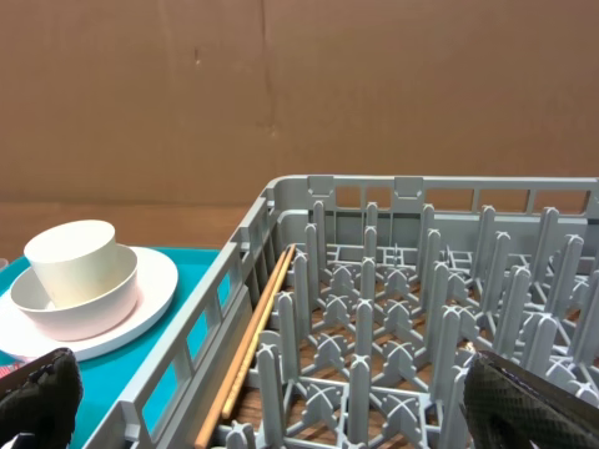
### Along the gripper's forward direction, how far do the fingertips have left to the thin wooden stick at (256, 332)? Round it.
8 in.

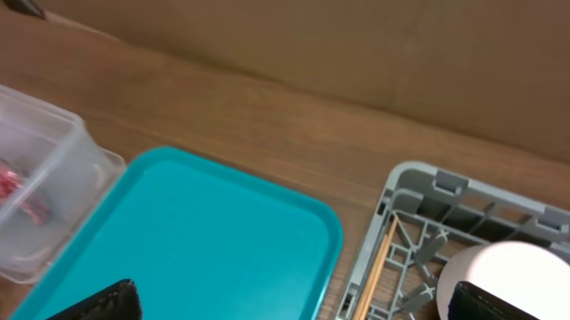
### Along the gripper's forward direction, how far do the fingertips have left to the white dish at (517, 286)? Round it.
5 in.

